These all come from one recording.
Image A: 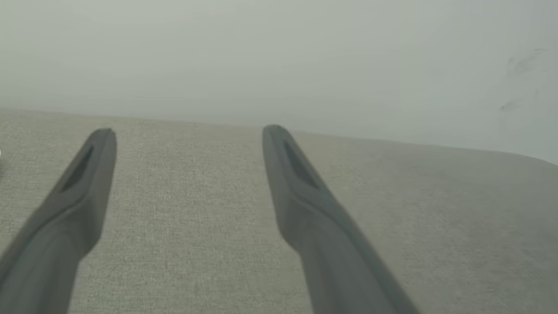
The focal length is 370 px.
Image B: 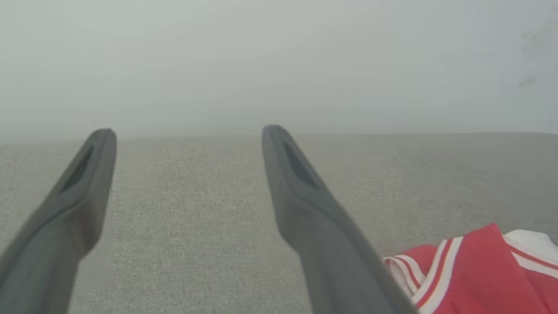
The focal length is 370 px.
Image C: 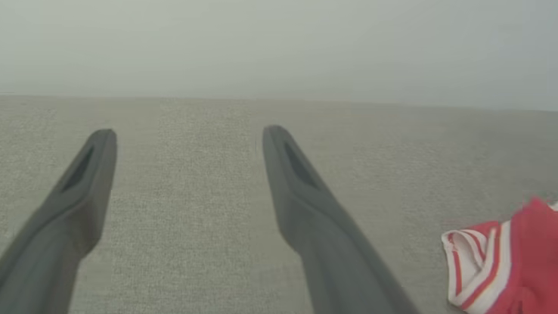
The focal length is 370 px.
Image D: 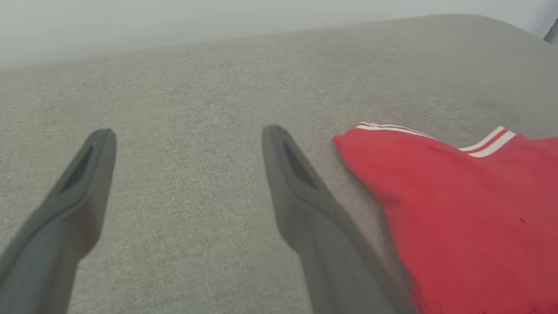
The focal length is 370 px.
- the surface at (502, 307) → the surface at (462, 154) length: 4.4 in.
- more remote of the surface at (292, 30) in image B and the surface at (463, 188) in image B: The surface at (292, 30) in image B.
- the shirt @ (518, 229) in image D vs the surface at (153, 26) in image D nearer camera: The shirt @ (518, 229) in image D.
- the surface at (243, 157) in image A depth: 16.7 in.
